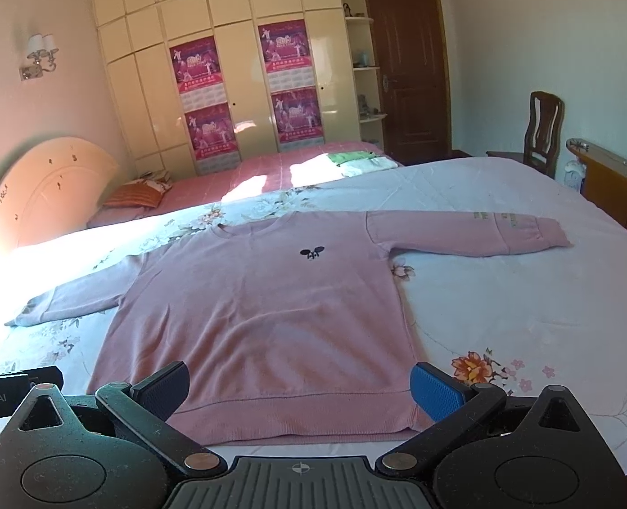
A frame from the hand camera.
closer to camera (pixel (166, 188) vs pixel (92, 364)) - pixel (92, 364)
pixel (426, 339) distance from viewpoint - 385mm
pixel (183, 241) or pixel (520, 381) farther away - pixel (183, 241)
